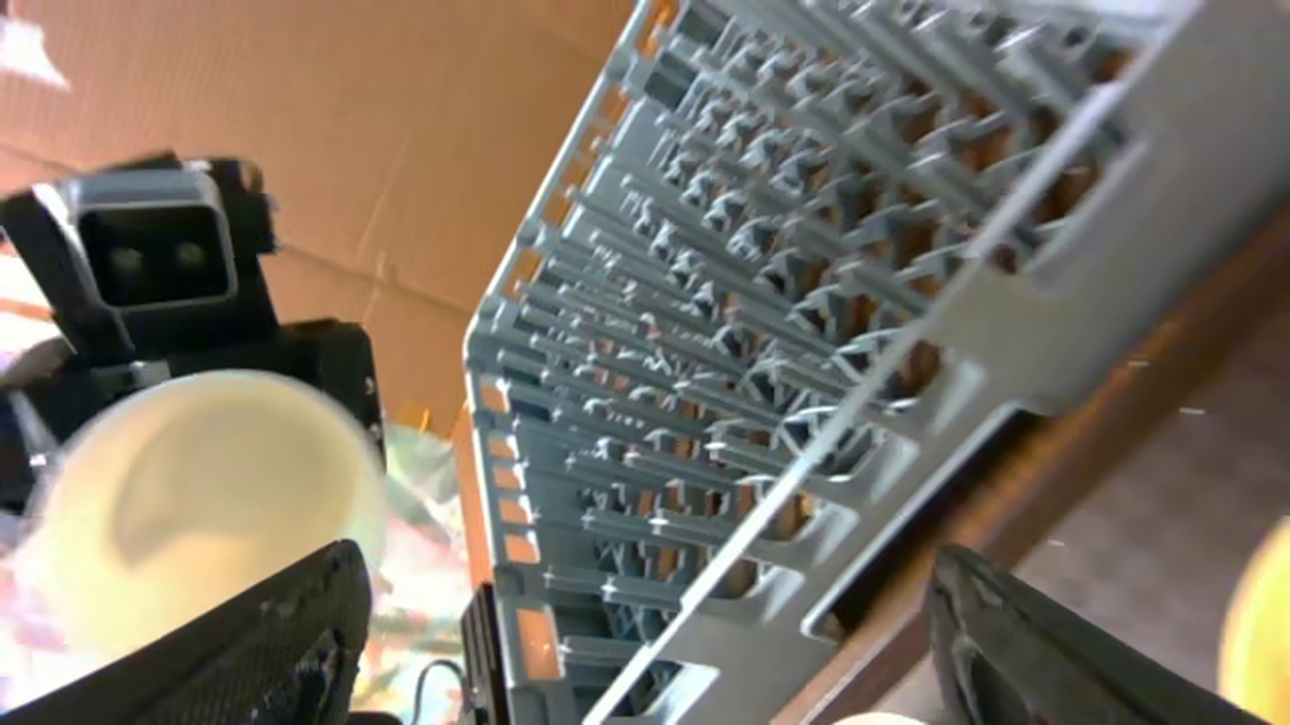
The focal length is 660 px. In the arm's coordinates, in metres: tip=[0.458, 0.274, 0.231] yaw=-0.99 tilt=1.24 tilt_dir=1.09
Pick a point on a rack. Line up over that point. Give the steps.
Rack: at (867, 282)
Going straight down, the gripper lands at: (1246, 690)
Gap right in the picture ≈ -0.049 m
Gap up in the picture ≈ 0.157 m
Picture right, in the arm's axes = (cos(yaw), sin(yaw)) = (cos(-0.99), sin(-0.99)) = (0.549, -0.836)
Picture up, in the arm's axes = (-sin(yaw), cos(yaw)) = (0.836, 0.549)
Move = gap right * picture right + gap up * picture up = -0.049 * (0.549, -0.836) + 0.157 * (0.836, 0.549) = (0.104, 0.127) m
Target = tip + move = (0.458, 0.274) + (0.104, 0.127) = (0.562, 0.401) m
Length of the move = sqrt(0.104^2 + 0.127^2) = 0.164 m
Lined up before the move (within 0.02 m)? 0.164 >= 0.02, so no
